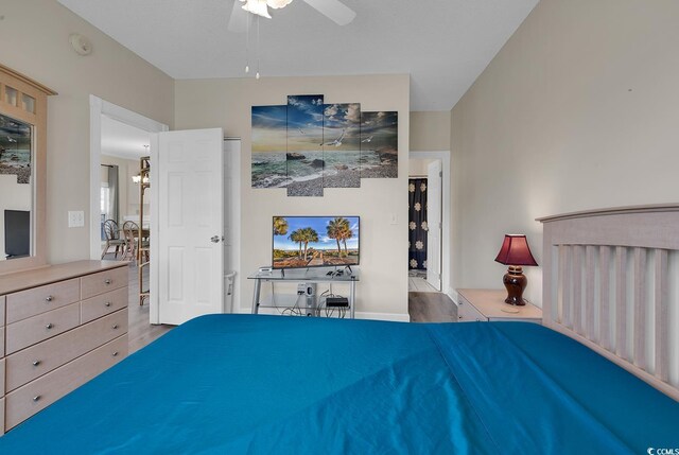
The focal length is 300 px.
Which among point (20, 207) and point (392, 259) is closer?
point (20, 207)

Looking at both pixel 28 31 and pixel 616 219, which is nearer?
pixel 616 219

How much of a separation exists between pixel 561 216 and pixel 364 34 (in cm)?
212

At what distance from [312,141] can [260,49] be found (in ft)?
3.16

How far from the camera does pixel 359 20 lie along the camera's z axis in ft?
7.66

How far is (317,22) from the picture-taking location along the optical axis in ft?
7.77

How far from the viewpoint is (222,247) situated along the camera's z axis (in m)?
3.00

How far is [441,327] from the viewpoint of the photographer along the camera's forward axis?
132cm

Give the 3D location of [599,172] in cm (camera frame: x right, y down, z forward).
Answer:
(131, -28, 149)

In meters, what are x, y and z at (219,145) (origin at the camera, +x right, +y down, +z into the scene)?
(-1.22, -0.83, 3.00)

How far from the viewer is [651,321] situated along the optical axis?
1097mm

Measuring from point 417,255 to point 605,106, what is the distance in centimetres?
463

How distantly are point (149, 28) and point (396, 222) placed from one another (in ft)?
9.18

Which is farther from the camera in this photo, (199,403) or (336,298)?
(336,298)

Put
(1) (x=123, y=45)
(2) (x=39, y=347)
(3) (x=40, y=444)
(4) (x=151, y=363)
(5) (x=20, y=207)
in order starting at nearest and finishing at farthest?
1. (3) (x=40, y=444)
2. (4) (x=151, y=363)
3. (2) (x=39, y=347)
4. (5) (x=20, y=207)
5. (1) (x=123, y=45)

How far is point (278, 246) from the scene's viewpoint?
10.0 feet

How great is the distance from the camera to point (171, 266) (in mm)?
3127

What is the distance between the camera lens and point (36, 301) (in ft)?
5.18

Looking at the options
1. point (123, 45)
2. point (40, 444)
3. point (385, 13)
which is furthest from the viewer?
point (123, 45)

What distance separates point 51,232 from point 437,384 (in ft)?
8.76

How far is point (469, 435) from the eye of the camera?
0.67 meters

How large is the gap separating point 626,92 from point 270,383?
189 centimetres

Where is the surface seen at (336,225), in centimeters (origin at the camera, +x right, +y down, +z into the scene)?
(-3, -2, 310)
